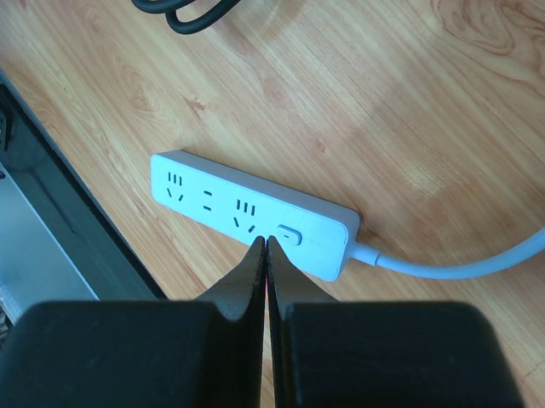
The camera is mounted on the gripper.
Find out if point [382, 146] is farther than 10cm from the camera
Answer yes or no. Yes
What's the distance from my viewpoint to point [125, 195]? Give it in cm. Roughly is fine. Point [125, 195] sits about 36cm away.
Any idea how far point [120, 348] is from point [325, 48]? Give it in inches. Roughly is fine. That's roughly 8in.
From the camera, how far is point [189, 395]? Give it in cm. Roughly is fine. I'd say 3cm.
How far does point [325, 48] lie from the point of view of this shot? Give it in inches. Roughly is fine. Looks like 8in.
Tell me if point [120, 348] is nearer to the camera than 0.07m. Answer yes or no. Yes
